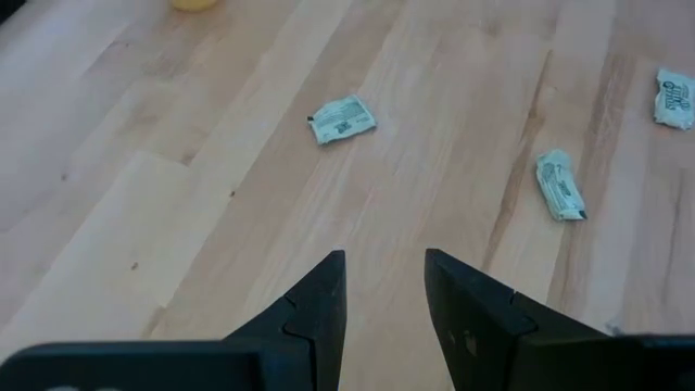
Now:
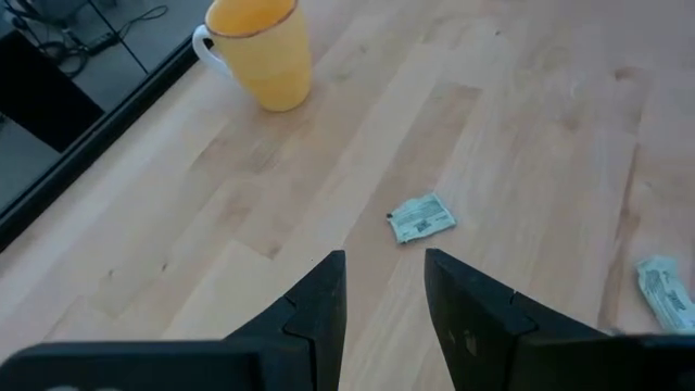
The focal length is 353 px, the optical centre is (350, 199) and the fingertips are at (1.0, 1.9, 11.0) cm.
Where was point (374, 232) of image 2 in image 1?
[294, 136]
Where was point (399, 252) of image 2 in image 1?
[319, 154]
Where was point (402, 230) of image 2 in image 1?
[322, 132]
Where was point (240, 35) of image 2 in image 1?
out of view
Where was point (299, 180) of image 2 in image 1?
[214, 85]
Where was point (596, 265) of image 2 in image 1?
[503, 161]
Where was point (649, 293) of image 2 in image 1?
[544, 183]
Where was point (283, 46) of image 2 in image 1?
out of view
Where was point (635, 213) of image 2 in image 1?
[541, 115]
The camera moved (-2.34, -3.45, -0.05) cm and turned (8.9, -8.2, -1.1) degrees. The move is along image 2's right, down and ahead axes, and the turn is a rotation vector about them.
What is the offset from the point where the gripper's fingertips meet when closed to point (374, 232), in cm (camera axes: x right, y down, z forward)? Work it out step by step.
In image 1: (294, 136)
Lens distortion: small
Corrected for the turn = (294, 136) rotated by (-8.9, 8.2, 1.1) degrees = (346, 191)
Parallax in y = 191 - 232 = -41 px
Pixels from centre = 191 - 199 = -8 px
Depth = (focal length * move down - pixels from centre * move ahead) / parallax = (353 * (-3.45) - (-8) * (-0.05)) / (-41) = (-1217.85 - 0.4) / (-41) = -1218.25 / (-41) = 29.7 cm
Right of the camera = (x - centre x) * depth / focal length = (374 - 350) * 29.7 / 353 = 2.0 cm
Down from the camera = (y - centre y) * depth / focal length = (232 - 199) * 29.7 / 353 = 2.8 cm
From the fingertips = (right, down, depth) - fingertips = (2.0, 2.8, 29.7) - (1.0, 1.9, 11.0) = (1.0, 0.9, 18.7) cm
Would the fingertips close on that exact spot? no
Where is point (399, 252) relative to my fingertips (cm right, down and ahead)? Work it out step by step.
In image 1: (319, 154)
Lens distortion: small
Corrected for the turn = (319, 154) rotated by (-8.9, 8.2, 1.1) degrees = (370, 209)
Parallax in y = 209 - 252 = -43 px
Pixels from centre = 209 - 199 = 10 px
Depth = (focal length * move down - pixels from centre * move ahead) / parallax = (353 * (-3.45) - 10 * (-0.05)) / (-43) = (-1217.85 - (-0.5)) / (-43) = -1217.35 / (-43) = 28.3 cm
Right of the camera = (x - centre x) * depth / focal length = (399 - 350) * 28.3 / 353 = 3.9 cm
Down from the camera = (y - centre y) * depth / focal length = (252 - 199) * 28.3 / 353 = 4.2 cm
From the fingertips = (right, down, depth) - fingertips = (3.9, 4.2, 28.3) - (1.0, 1.9, 11.0) = (2.9, 2.3, 17.3) cm
Would the fingertips close on that exact spot? no
